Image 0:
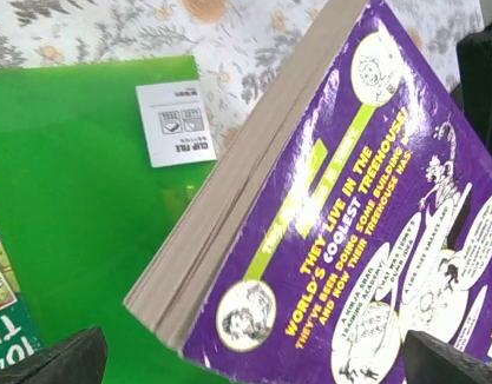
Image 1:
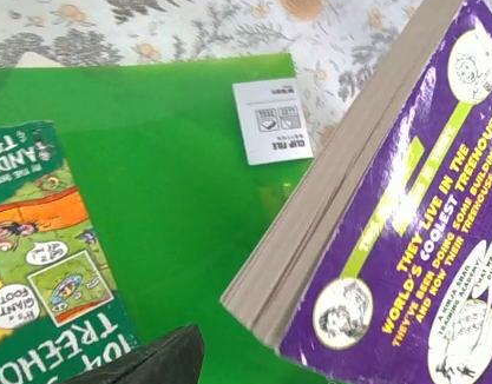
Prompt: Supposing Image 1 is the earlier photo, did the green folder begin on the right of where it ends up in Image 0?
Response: yes

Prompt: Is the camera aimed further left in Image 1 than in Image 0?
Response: yes

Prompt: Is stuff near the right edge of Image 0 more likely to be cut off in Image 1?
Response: yes

